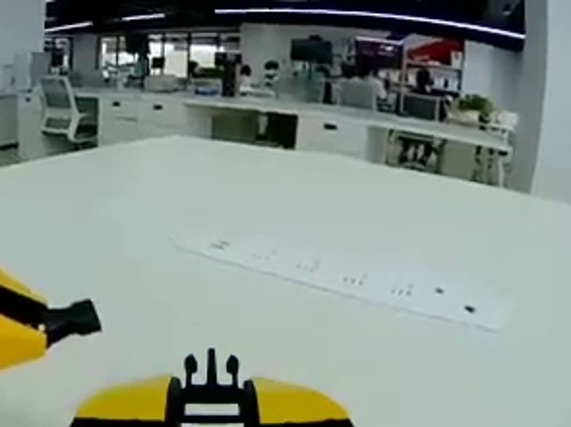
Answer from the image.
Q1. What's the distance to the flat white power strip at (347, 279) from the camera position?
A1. The camera is 33.7 centimetres from the flat white power strip at (347, 279).

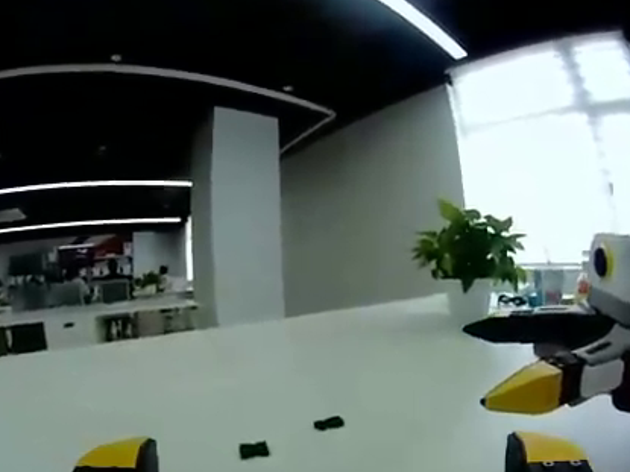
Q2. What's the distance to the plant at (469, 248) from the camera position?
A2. The camera is 82.7 centimetres from the plant at (469, 248).

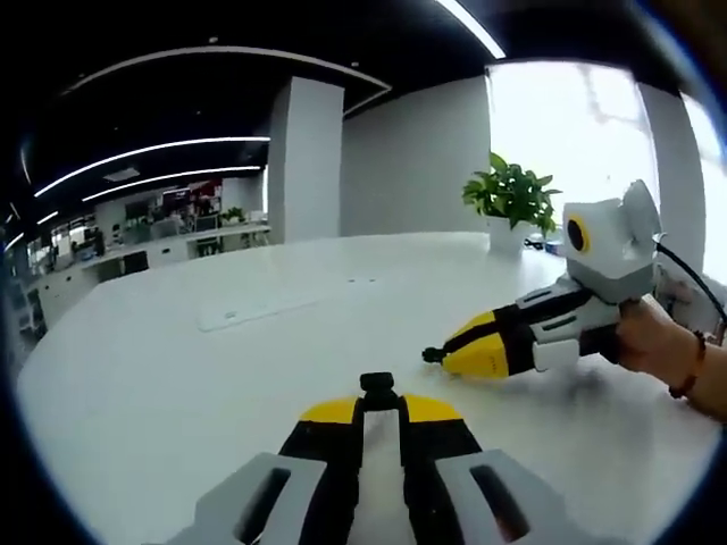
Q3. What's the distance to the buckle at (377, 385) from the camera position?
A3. The camera is 12.9 centimetres from the buckle at (377, 385).

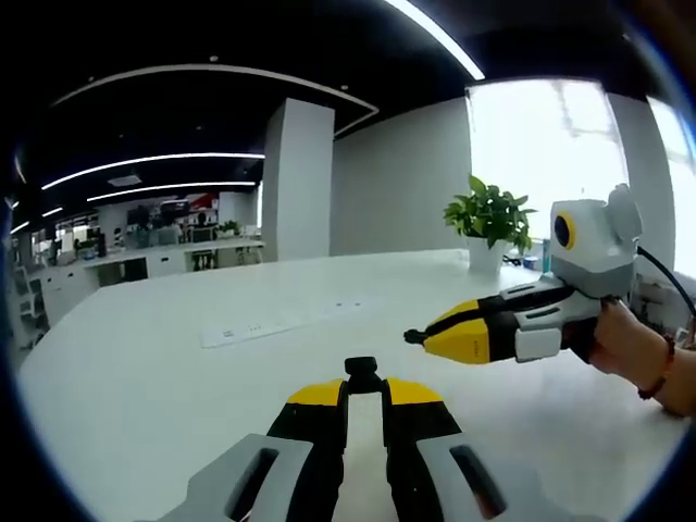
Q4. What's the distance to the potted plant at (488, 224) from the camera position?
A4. The camera is 67.9 centimetres from the potted plant at (488, 224).

